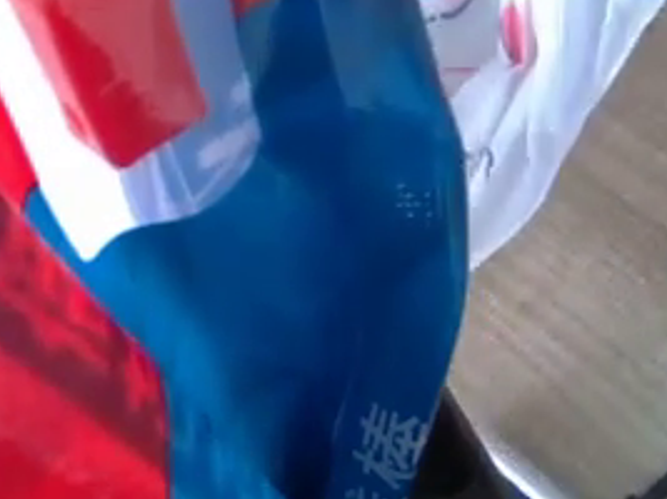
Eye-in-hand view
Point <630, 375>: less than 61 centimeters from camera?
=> yes
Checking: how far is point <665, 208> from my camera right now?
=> 27 centimeters
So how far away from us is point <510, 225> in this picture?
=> 24 centimeters
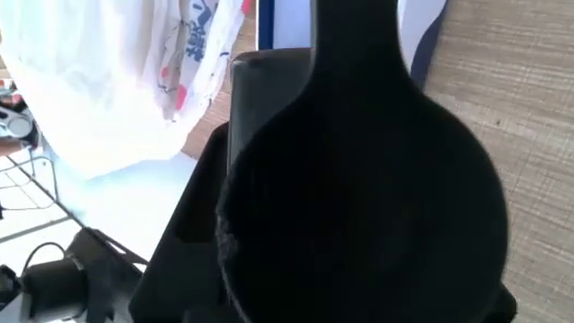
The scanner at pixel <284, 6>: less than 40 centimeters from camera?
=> yes
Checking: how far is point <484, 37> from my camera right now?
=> 21 centimeters
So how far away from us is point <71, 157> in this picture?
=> 30 centimeters
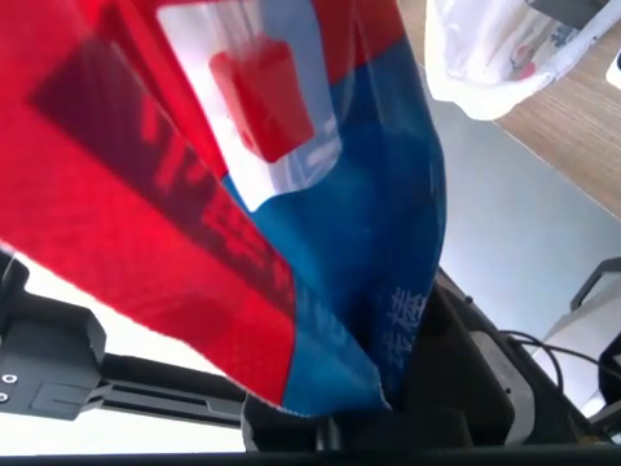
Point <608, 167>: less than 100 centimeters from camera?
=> yes
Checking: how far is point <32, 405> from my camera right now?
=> 27 centimeters
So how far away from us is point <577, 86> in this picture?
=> 46 centimeters
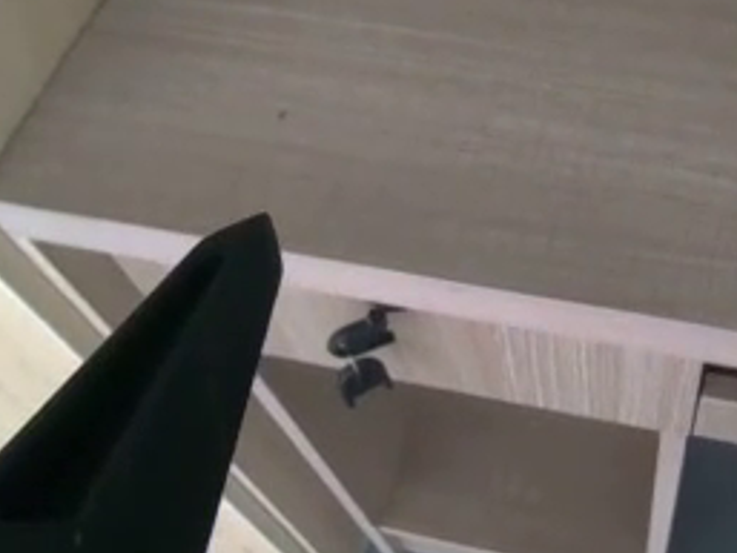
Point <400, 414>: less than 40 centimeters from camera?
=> no
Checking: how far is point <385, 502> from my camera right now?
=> 86 centimeters
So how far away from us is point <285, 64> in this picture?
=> 42 centimeters
